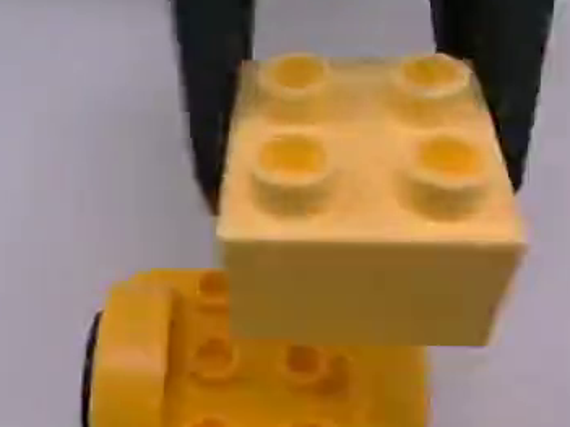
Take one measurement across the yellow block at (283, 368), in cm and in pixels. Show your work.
Real size ≈ 5.7 cm
Opposite edges: (94, 363), (427, 373)
Size in pixels = sqrt((427 - 94)^2 + (373 - 363)^2) = 333 px
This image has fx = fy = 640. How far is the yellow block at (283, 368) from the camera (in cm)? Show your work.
Distance = focal length * real size / size in pixels = 640 * 5.7 / 333 = 11.0 cm
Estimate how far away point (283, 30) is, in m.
0.25
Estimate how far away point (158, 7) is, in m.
0.25
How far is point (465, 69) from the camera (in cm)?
8.1
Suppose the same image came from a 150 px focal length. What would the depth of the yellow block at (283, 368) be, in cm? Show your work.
Distance = focal length * real size / size in pixels = 150 * 5.7 / 333 = 2.6 cm
